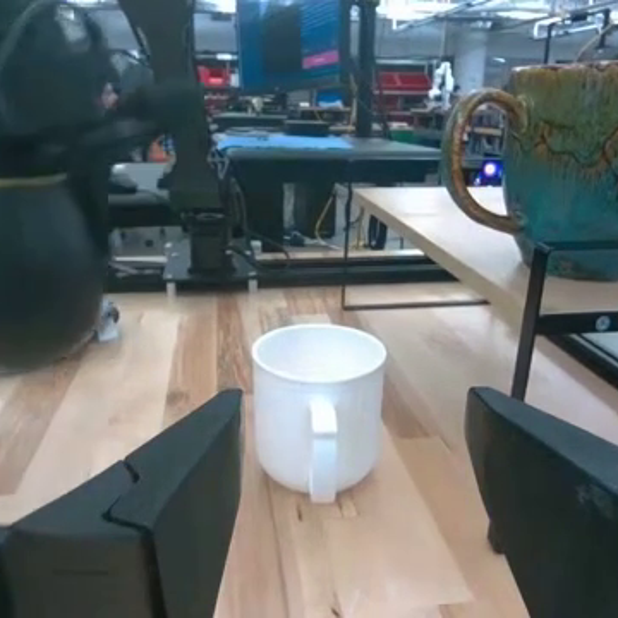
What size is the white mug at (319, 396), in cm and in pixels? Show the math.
Physical size ≈ 12.2 cm
Edge pixels: (319, 325), (319, 502)
Size in pixels = 502 - 325 = 177 px
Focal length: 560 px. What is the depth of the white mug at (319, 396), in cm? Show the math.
Depth = focal length · physical size / size in pixels = 560 · 12.2 / 177 = 38.6 cm
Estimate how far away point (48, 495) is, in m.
0.366
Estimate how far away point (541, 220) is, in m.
0.311
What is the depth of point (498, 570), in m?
0.312
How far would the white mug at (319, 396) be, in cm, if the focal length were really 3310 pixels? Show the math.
Depth = focal length · physical size / size in pixels = 3310 · 12.2 / 177 = 228.1 cm
